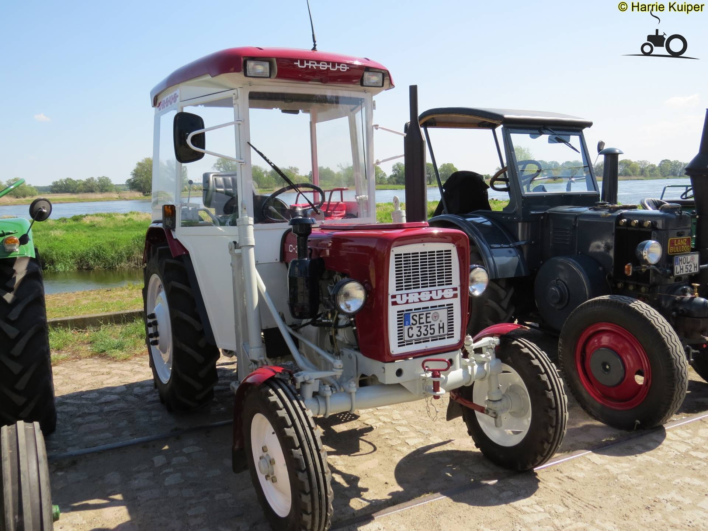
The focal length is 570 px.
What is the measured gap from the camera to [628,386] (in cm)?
389

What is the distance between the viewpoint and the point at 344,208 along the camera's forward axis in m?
3.93

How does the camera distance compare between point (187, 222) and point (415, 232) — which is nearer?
point (415, 232)

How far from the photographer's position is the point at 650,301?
182 inches

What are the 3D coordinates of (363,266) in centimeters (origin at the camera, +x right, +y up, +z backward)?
(4, 0, -282)

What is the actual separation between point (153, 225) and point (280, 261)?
1448 mm

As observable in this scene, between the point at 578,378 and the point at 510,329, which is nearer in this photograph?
the point at 510,329

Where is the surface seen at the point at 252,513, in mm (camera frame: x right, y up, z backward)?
(-507, -1231, -2850)

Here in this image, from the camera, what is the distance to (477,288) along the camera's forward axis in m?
3.10

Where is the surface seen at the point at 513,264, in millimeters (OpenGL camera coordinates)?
(1473, 9, -5305)

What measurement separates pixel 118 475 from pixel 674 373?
3.42 metres

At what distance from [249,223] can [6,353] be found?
5.84 ft

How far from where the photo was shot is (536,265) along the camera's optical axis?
18.2 feet

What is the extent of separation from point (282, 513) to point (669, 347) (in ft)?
8.62

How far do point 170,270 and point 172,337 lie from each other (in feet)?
1.49

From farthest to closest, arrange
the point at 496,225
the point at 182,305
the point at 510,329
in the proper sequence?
the point at 496,225
the point at 182,305
the point at 510,329

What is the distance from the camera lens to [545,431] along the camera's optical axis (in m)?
2.94

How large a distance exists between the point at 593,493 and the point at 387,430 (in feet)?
4.49

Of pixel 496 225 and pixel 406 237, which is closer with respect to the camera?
pixel 406 237

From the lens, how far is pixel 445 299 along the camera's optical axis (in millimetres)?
2941

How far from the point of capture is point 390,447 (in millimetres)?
3604

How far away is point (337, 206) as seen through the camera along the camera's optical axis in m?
3.91

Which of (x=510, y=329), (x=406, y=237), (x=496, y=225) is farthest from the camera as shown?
(x=496, y=225)
